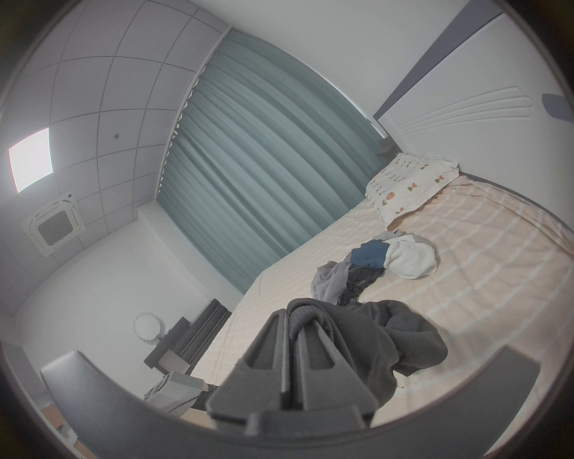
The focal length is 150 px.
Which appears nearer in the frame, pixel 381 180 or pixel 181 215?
pixel 381 180

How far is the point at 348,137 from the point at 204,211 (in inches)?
87.89

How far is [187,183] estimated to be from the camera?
2148mm

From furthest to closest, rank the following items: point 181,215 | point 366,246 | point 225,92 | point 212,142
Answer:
point 181,215 > point 212,142 > point 225,92 > point 366,246

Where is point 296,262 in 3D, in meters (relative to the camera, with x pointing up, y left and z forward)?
(-0.275, -0.088, 1.299)

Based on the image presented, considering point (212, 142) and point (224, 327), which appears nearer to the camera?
point (224, 327)

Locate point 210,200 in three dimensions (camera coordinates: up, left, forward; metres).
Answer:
(0.440, 1.116, 2.135)

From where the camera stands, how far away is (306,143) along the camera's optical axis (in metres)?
1.412

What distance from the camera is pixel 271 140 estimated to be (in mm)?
1492

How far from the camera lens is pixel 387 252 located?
39.2 cm

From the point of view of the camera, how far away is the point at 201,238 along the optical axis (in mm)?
2630

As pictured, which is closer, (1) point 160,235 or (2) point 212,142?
(2) point 212,142

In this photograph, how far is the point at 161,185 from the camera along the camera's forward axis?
7.957 ft

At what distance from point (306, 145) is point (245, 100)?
0.861 metres

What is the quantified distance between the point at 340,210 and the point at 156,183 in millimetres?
3232

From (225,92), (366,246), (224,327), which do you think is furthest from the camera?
(225,92)

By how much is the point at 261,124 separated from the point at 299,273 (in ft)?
4.984

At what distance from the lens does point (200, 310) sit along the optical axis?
2411mm

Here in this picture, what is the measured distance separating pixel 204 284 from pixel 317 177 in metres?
2.642

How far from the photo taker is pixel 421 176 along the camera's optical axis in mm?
527

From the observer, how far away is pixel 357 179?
1410 mm

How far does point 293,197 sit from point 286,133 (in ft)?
2.262

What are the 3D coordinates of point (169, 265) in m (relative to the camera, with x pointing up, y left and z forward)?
(-0.659, 2.163, 2.409)
